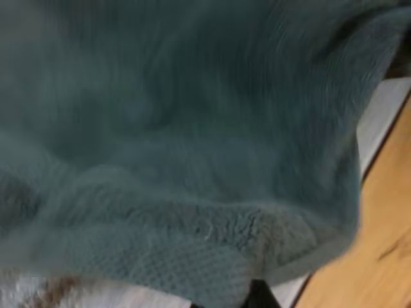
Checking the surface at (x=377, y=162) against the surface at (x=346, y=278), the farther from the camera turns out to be the surface at (x=377, y=162).
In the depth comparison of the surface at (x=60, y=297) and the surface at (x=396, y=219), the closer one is the surface at (x=60, y=297).
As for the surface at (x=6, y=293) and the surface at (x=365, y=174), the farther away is the surface at (x=365, y=174).
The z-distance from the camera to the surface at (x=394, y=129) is 0.448 metres.
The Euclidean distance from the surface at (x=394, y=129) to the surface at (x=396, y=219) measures 0.105 metres.
